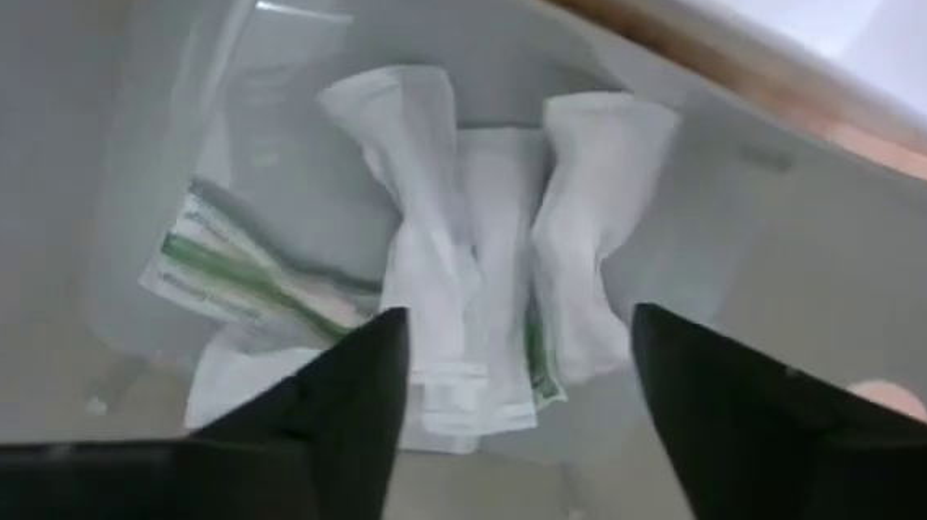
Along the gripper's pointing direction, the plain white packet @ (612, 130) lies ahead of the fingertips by 35 mm.
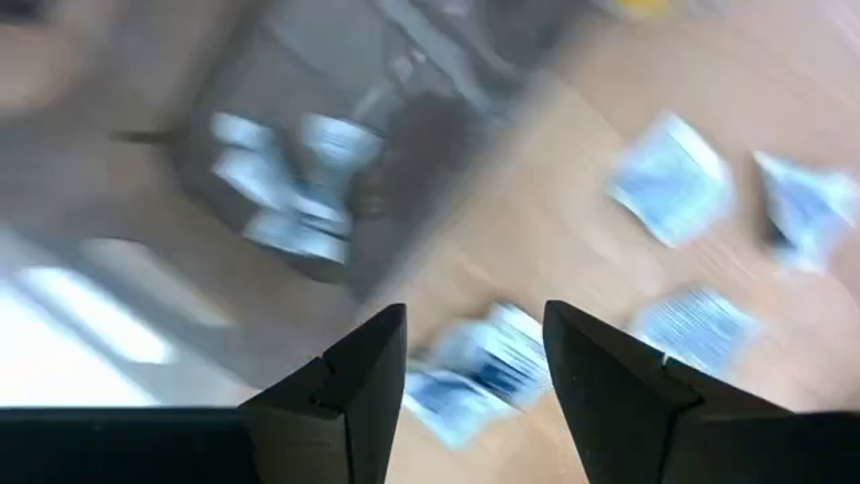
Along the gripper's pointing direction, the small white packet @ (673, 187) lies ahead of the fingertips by 106 mm.
